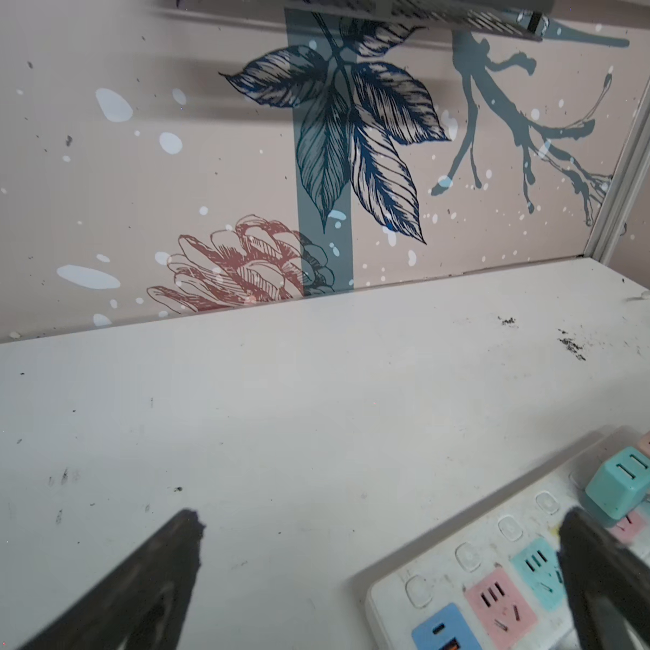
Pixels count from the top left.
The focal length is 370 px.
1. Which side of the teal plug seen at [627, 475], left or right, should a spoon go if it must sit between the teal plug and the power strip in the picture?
left
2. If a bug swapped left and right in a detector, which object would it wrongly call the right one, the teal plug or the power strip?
the power strip
